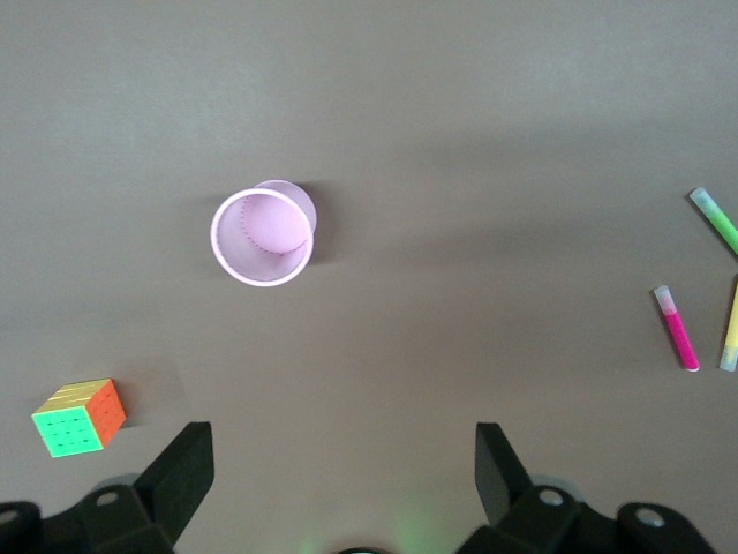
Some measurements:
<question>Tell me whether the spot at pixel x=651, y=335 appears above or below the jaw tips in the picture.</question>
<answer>above</answer>
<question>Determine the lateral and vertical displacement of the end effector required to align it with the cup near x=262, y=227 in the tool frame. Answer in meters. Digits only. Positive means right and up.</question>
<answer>(-0.109, 0.092)</answer>
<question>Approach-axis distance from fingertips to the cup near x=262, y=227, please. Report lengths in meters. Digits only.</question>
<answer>0.329</answer>
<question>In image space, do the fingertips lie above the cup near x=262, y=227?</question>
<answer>no</answer>
